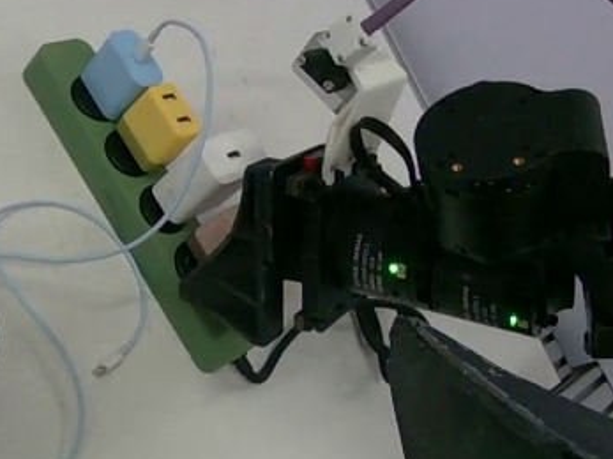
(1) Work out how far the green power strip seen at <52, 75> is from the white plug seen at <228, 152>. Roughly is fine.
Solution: 134 mm.
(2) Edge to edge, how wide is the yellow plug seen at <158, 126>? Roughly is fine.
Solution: 49 mm.
